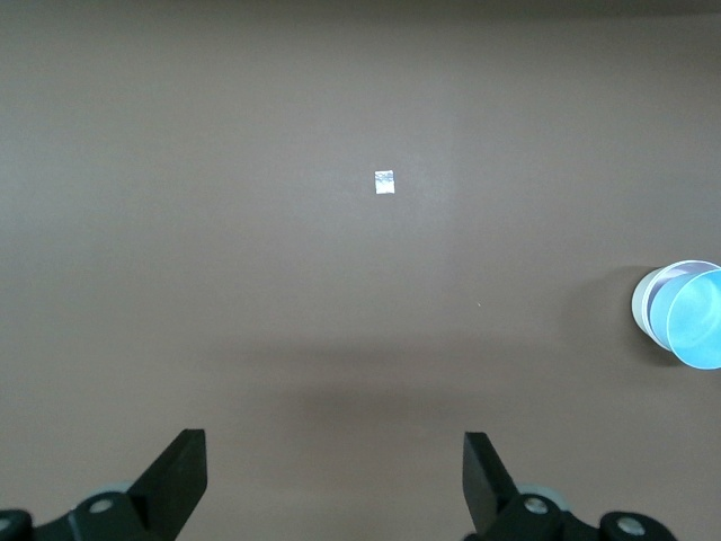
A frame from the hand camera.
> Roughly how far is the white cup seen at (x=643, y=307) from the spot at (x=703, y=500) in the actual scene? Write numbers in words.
Two hundred ninety-five millimetres
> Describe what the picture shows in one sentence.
A light blue cup sits inside a white one at the right of a plain grey-brown surface, with a small shiny white square further left and two black gripper fingers at the bottom.
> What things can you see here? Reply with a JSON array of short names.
["white cup", "light blue cup", "small white square", "black gripper fingers", "grey-brown surface"]
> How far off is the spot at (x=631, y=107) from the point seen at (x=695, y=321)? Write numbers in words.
Two hundred ninety-three millimetres
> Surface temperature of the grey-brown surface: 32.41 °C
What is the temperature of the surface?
The surface temperature is 32.41 °C.
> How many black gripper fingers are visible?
There are two black gripper fingers visible.
